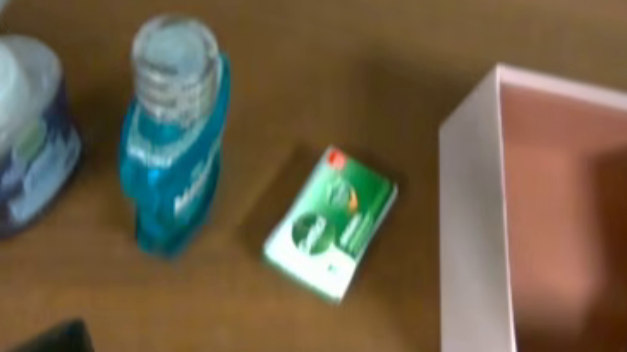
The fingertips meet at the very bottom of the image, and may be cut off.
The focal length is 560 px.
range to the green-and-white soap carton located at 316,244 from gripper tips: 10.0 inches
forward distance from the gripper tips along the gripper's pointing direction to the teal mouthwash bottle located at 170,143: 5.5 inches
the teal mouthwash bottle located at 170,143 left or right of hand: Left
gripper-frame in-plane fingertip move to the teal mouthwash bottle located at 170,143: 3.3 inches left, then 1.1 inches down
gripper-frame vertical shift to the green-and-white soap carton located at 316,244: 5.2 inches down
